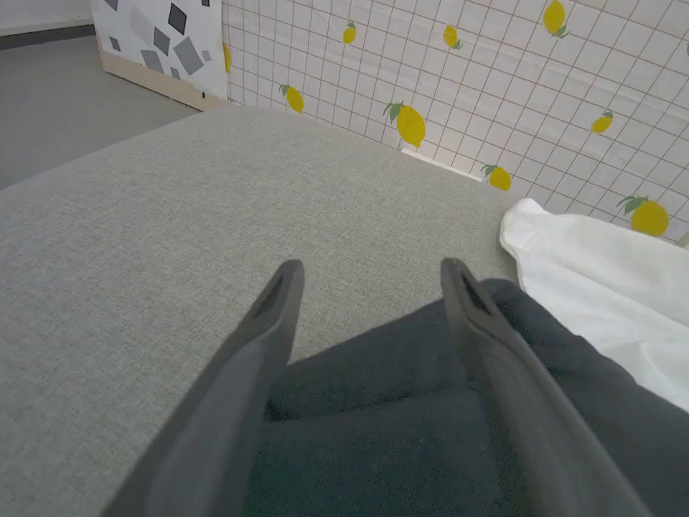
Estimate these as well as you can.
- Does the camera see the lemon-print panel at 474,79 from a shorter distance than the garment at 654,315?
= No.
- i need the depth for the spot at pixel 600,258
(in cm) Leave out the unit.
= 28.1
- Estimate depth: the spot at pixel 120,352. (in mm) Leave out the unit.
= 180
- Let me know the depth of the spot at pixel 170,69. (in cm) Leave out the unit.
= 113.1
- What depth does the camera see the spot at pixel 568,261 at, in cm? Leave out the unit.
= 28.3
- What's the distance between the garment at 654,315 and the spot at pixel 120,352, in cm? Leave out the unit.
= 34.9
